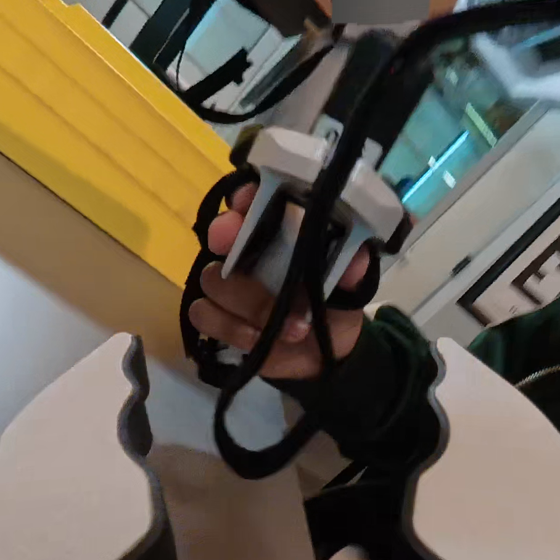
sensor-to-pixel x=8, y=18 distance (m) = 0.362
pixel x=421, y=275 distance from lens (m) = 3.755
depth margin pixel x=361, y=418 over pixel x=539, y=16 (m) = 0.198
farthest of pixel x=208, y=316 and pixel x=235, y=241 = pixel x=208, y=316
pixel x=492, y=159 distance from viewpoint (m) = 3.982
